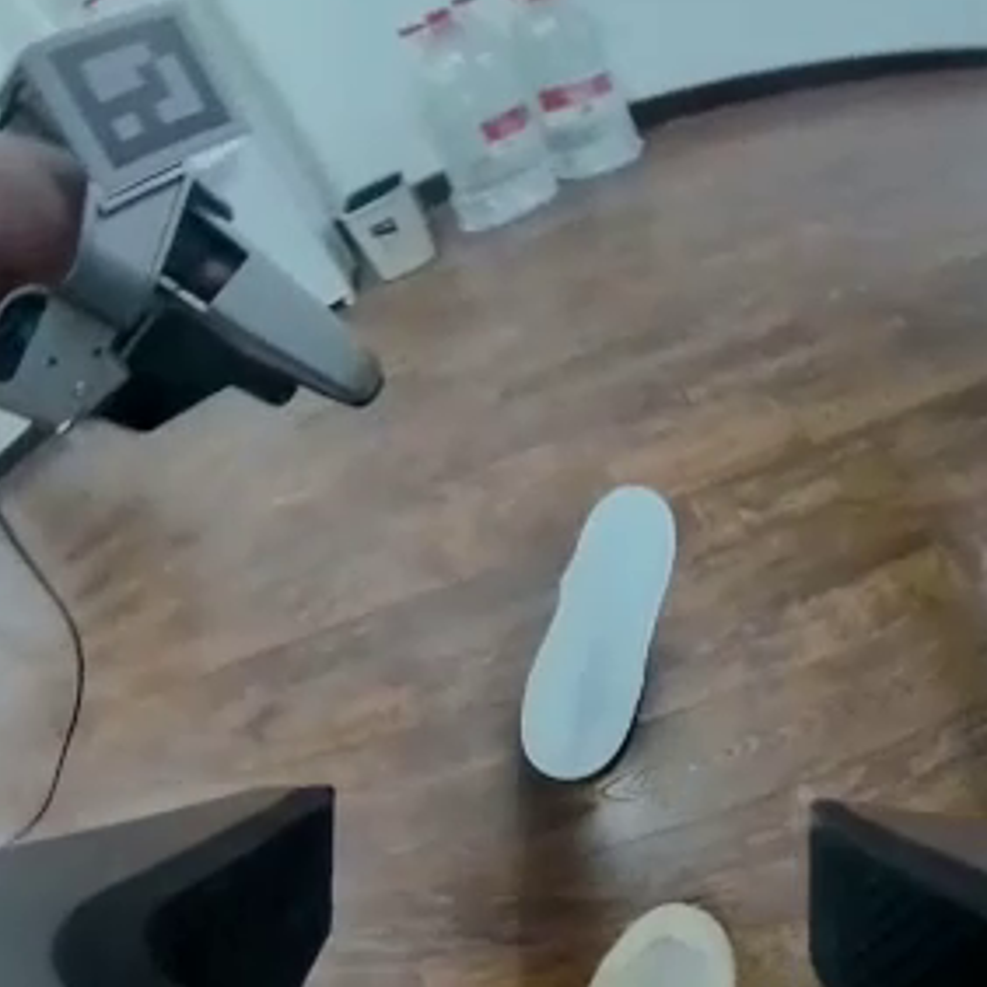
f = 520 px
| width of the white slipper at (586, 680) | 0.105 m |
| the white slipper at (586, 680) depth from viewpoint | 0.528 m |
